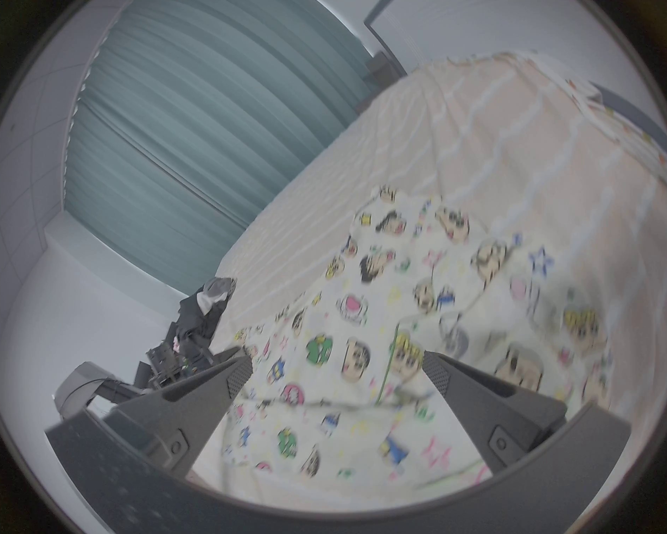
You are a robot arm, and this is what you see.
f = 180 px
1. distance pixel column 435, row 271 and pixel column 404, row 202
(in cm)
13.2
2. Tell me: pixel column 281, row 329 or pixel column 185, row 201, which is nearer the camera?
pixel column 281, row 329
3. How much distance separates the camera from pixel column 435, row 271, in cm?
19.3
